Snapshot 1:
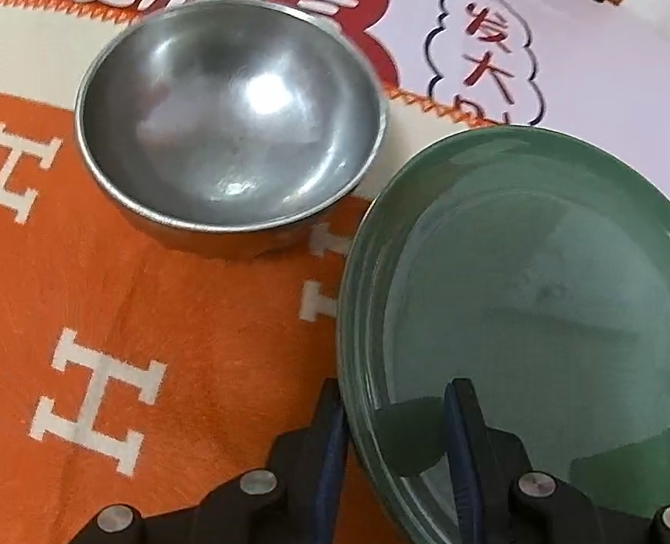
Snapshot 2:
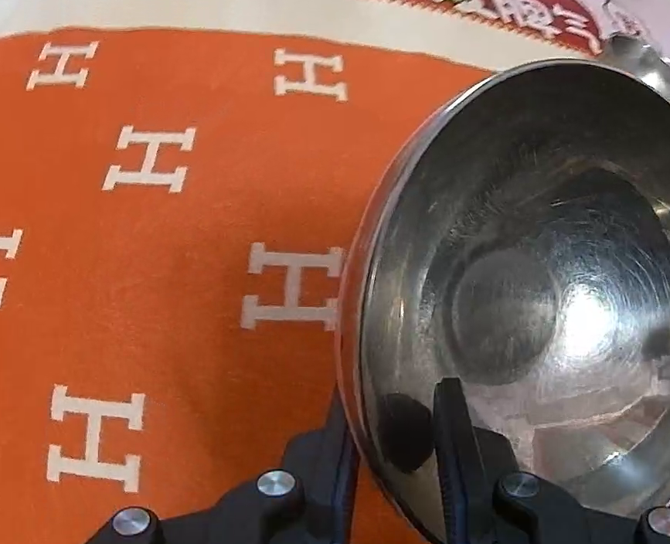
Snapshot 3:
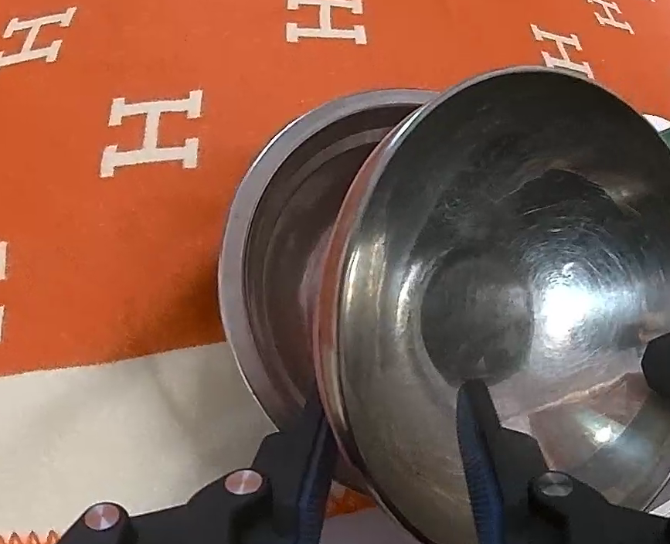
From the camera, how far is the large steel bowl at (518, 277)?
approximately 14.6 centimetres

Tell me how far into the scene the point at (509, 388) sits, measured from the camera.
approximately 14.2 centimetres

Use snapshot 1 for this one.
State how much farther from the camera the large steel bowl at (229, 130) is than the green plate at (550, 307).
approximately 3.2 centimetres

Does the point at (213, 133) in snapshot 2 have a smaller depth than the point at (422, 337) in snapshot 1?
no

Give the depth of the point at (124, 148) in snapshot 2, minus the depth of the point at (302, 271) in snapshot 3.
9.0 centimetres

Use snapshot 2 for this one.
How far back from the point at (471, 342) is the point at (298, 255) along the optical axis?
approximately 10.3 centimetres

